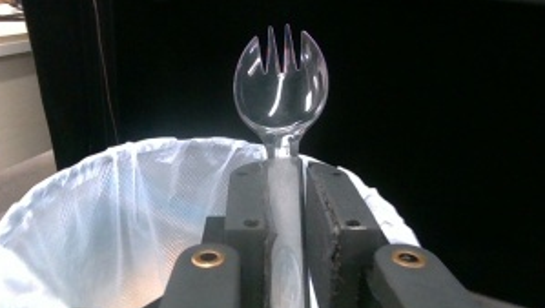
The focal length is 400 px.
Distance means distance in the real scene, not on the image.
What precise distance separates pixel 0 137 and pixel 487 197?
5.563 feet

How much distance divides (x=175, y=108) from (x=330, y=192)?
57.67 inches

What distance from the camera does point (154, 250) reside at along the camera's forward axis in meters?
0.344

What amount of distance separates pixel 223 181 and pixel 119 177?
0.086 metres

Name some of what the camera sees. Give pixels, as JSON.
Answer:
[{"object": "clear plastic spork", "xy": [281, 84]}]

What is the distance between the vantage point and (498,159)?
1173mm

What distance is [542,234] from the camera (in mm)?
1216

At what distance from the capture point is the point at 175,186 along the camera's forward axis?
33.2cm

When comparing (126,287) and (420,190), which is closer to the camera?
(126,287)

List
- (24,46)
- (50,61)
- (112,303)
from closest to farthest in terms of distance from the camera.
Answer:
(112,303) → (50,61) → (24,46)

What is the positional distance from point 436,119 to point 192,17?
844 millimetres

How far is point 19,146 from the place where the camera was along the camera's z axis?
1503 millimetres

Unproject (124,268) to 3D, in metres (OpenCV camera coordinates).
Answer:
(-0.126, 0.098, 0.323)

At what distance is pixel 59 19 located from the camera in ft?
3.883

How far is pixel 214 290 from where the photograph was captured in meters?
0.061

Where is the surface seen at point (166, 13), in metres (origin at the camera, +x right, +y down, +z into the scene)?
(-0.366, -0.483, 1.356)

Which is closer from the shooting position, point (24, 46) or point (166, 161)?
point (166, 161)

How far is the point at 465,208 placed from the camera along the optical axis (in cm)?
126.0
